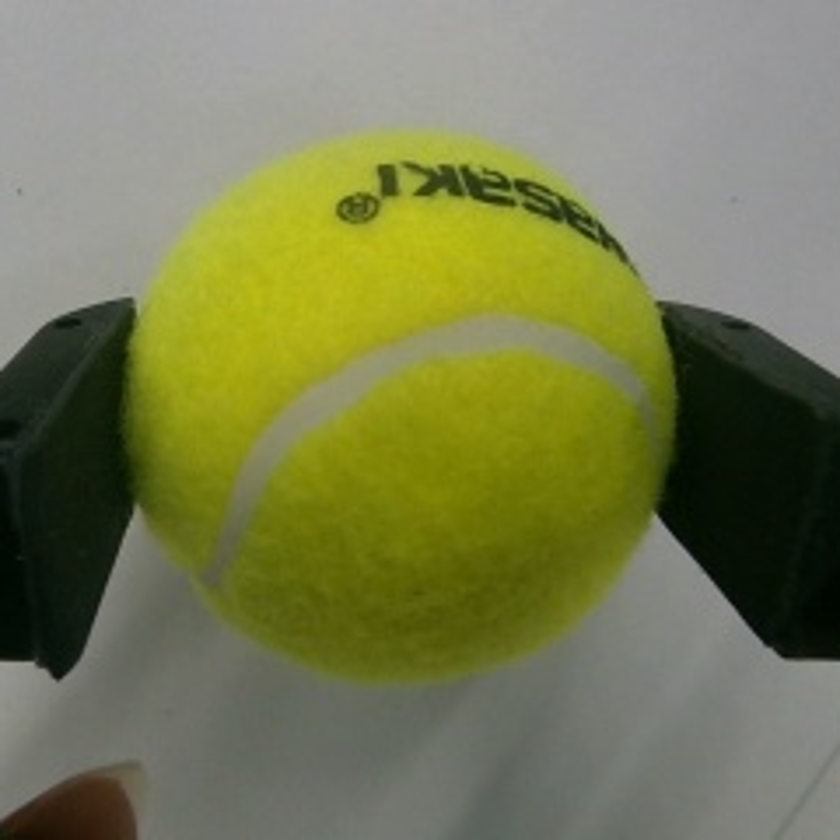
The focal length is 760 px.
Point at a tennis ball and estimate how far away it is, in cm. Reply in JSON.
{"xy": [400, 369], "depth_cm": 6.0}
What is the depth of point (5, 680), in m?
0.13
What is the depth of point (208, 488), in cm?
6.8
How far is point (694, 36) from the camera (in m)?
0.17
